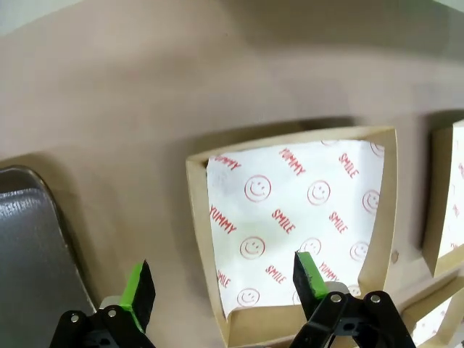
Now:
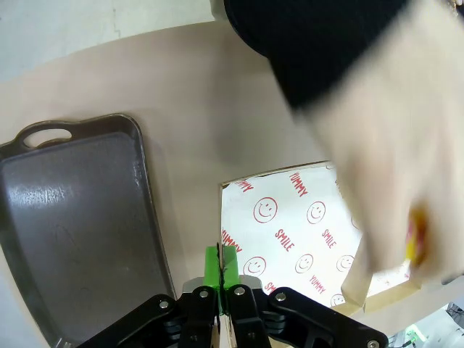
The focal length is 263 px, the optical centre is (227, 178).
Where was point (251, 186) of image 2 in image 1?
moved
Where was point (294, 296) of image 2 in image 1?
on the gripper
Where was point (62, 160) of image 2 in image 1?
out of view
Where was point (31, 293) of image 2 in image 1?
out of view
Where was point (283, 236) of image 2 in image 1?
moved
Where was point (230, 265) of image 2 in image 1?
moved
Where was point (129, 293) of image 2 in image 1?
out of view
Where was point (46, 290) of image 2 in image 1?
out of view
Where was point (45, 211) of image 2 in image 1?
out of view
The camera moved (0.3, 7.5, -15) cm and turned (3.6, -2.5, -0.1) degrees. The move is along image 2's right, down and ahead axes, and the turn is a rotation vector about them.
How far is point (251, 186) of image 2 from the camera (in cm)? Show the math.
In image 1: it moved, so can't triangulate
Depth ≈ 15.0 cm
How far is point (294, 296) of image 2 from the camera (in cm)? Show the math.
In image 1: it moves with the camera, so can't triangulate
Depth ≈ 9.8 cm
